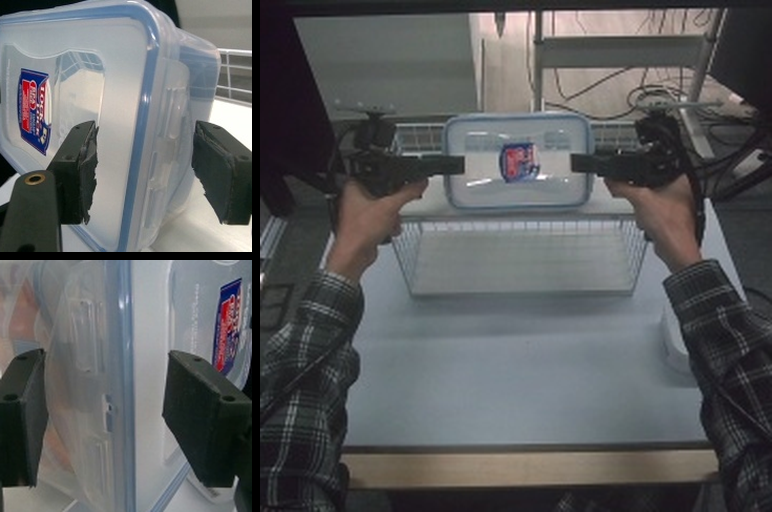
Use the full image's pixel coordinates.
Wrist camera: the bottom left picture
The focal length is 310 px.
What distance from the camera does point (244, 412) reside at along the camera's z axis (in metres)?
0.084

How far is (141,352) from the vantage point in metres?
0.117

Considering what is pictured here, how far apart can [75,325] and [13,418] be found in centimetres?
4.4

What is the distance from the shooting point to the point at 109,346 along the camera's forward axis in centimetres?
10.3

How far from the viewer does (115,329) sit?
3.94 inches

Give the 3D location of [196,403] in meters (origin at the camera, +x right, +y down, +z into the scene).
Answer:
(0.020, 0.005, 0.094)

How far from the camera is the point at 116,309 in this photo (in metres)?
0.098

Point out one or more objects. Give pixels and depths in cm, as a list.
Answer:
- container (83, 303): 10.3 cm

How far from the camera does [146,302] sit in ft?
0.372

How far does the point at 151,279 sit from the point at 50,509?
0.298 metres

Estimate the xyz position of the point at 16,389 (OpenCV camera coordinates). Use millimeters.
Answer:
(-30, 1, 83)

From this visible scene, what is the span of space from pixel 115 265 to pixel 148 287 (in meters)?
0.023

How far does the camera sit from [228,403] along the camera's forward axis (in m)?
0.083

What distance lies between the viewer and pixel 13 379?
0.088 metres

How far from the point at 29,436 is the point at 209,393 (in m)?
0.050
